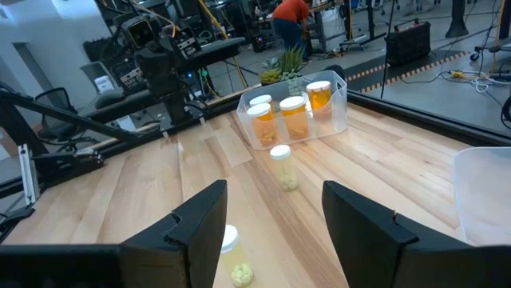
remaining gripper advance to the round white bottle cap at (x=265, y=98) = 17.2 inches
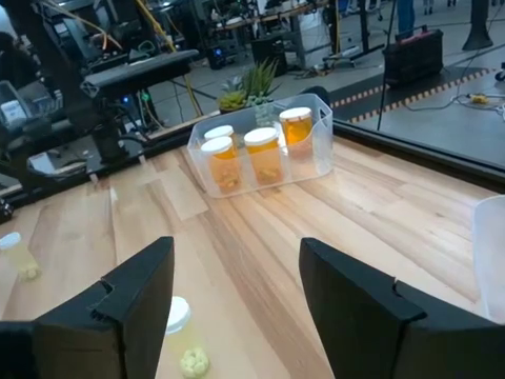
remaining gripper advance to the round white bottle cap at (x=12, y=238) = 11.0 inches
